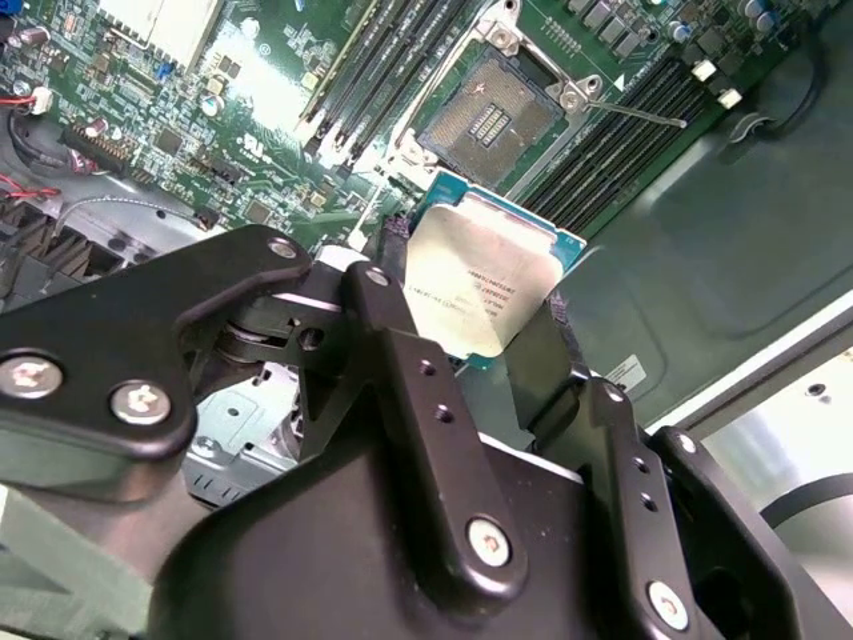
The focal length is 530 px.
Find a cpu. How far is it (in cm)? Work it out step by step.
Pixel: (484, 282)
Opposite edges: (409, 240), (537, 307)
Size in pixels = √((537 - 409)² + (307 - 240)²) = 144 px
Actual size ≈ 4.2 cm
Depth = focal length × actual size / size in pixels = 530 × 4.2 / 144 = 15.5 cm
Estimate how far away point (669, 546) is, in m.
0.078
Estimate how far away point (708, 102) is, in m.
0.263
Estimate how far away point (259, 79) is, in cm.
26.5
